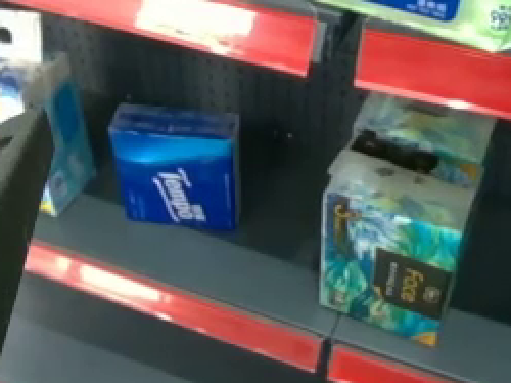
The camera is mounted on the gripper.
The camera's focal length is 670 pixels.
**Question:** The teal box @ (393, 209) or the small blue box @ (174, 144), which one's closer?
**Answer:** The teal box.

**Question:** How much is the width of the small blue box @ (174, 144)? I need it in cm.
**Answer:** 15 cm.

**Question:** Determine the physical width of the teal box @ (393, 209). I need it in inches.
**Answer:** 5 in.

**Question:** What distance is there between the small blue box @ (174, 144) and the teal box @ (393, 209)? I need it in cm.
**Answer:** 28 cm.

